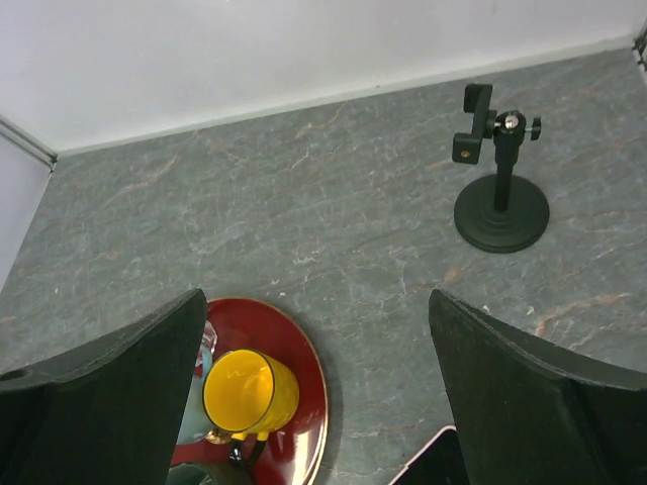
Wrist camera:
Question: How much more forward travel do the fingers need to be level with the yellow-lined cup in centimeters?
Answer: 9.2

Question: How much more forward travel do the fingers need to be level with the small knob in centimeters?
Answer: 22.8

Question: How much more forward travel do the fingers need to be level with the phone in centimeters?
Answer: 0.7

Question: How much more forward travel do the fingers need to be level with the stand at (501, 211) in centimeters?
Answer: 26.6

Question: How much more forward travel do the fingers need to be level with the red tray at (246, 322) in centimeters?
Answer: 19.5

Question: Sideways distance, fingertips to the yellow-lined cup in centimeters?
Answer: left: 8.5

Question: I need to center on the stand. Shift left or right?
Answer: right

Question: How far to the left or right of where the gripper is pointing is the small knob in centimeters?
Answer: right: 19.9

